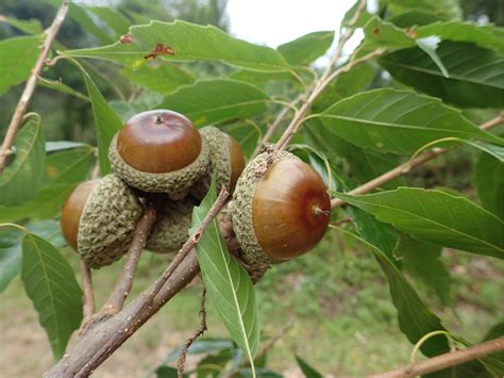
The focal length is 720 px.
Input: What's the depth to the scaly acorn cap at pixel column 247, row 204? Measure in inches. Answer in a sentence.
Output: The distance between the camera and the scaly acorn cap at pixel column 247, row 204 comes out to 5.2 inches.
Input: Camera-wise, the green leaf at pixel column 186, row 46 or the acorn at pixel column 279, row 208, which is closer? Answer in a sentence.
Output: Measured from the camera, the closer of the green leaf at pixel column 186, row 46 and the acorn at pixel column 279, row 208 is the acorn.
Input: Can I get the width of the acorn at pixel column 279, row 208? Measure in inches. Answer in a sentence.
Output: Measured across, the acorn at pixel column 279, row 208 comes to 0.8 inches.
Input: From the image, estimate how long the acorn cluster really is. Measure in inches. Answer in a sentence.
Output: The object referred to as the acorn cluster is roughly 2.1 inches long.
